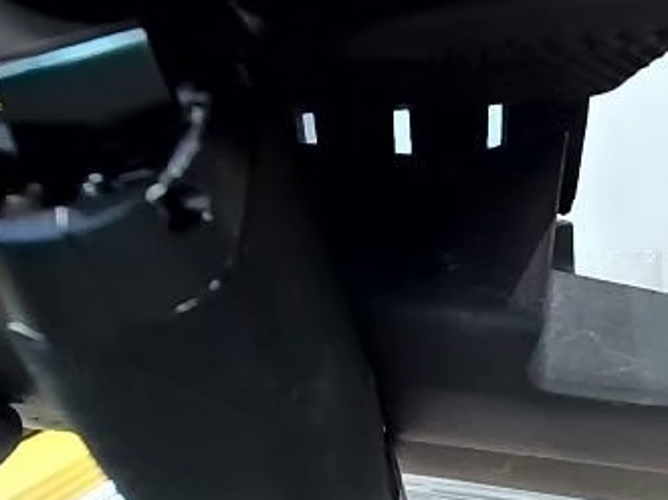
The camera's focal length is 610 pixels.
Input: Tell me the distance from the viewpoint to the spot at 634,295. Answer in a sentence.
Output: It's roughly 9.3 centimetres from the lens.
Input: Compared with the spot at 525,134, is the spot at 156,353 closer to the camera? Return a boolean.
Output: True
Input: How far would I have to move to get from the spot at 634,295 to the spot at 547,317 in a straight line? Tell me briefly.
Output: Approximately 1.9 centimetres.
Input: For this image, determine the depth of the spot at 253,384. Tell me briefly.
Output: About 6.7 centimetres.
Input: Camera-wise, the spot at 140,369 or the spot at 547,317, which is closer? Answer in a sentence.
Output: Pretty sure it's the spot at 140,369.
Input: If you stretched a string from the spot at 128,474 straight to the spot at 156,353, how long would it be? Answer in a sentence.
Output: It's about 2.1 centimetres.
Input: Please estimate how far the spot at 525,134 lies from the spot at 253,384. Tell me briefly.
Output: 5.2 centimetres
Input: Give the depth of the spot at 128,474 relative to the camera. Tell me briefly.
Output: About 7.4 centimetres.
